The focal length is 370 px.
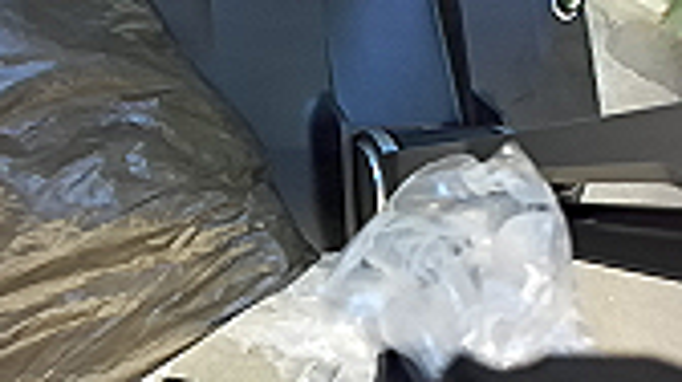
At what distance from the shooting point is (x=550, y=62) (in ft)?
1.781

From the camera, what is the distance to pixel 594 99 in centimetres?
56.4

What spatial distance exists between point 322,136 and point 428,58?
22.0 cm

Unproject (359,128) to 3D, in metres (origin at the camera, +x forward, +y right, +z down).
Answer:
(0.463, 0.023, -0.079)

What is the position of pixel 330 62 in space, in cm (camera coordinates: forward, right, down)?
(46.3, -1.3, -16.1)

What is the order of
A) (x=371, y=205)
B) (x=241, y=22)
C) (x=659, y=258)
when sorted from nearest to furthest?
(x=659, y=258) → (x=371, y=205) → (x=241, y=22)

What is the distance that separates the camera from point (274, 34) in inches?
16.15

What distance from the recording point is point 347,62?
473mm

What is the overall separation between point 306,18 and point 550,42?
0.370m

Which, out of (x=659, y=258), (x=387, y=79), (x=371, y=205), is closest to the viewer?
(x=659, y=258)

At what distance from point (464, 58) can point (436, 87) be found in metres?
0.052

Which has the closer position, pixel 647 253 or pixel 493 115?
pixel 647 253

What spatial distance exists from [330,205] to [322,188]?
0.022 meters

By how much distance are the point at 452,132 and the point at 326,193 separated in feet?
0.551

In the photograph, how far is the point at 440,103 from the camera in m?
0.514

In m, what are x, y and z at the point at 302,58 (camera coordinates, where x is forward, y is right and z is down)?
(0.417, -0.043, -0.150)

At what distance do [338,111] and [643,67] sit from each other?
1300 millimetres

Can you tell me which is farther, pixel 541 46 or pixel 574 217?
pixel 541 46

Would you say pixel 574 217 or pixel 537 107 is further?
pixel 537 107

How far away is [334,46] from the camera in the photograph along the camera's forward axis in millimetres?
472

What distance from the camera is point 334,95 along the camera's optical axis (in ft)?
1.468

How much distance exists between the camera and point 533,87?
52.9cm

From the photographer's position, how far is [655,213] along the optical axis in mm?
200
